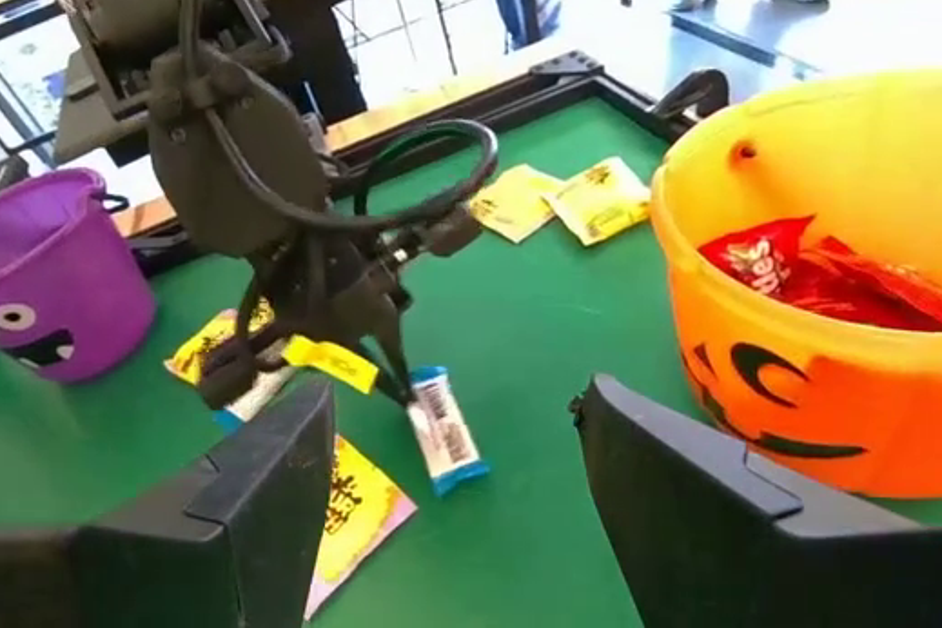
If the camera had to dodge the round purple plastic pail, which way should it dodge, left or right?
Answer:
right
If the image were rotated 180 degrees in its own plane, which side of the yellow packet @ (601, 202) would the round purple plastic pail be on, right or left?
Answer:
right
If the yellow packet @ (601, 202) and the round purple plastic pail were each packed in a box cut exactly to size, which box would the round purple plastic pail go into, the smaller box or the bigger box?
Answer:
the bigger box
